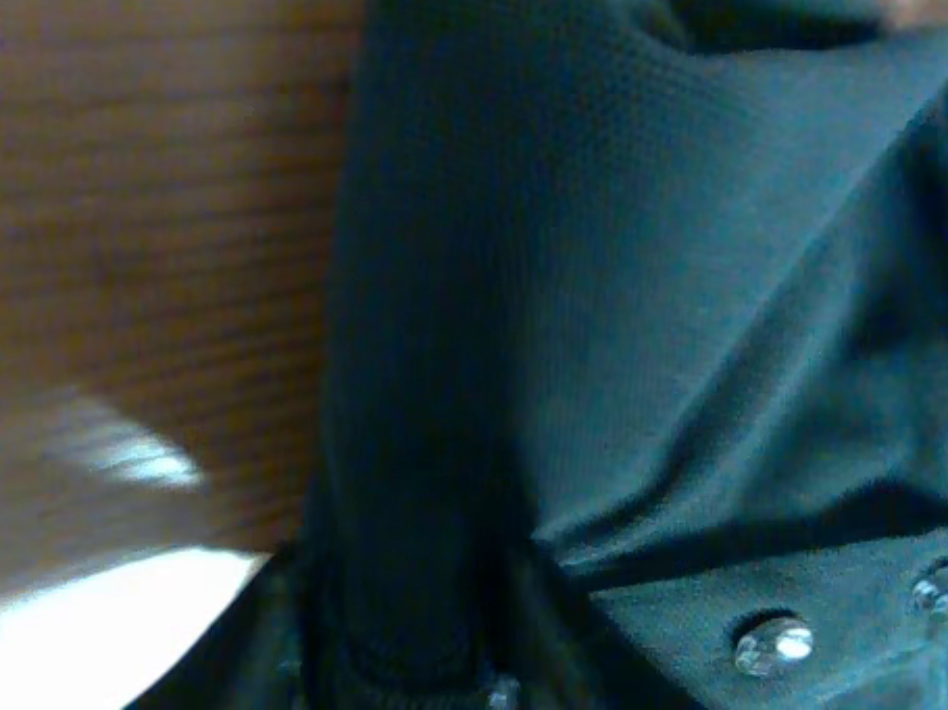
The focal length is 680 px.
> does the gripper need to shift left to line up with the small button at (782, 636)
no
> The dark cloth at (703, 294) is on the left or the right of the end effector?
right
> Vertically, in the tool's frame, how far is it from the tool tip's line to the small button at (782, 636), in centimetres?
3.7cm down
> How far must the end effector move forward until its tips are level with the dark cloth, in centimetres?
2.7cm
> Tell me the distance from the viewpoint to the small button at (782, 636). (Unit: centimetres)
13.0cm
> Gripper-frame vertical error to the dark cloth, in centimetres?
3.2cm up
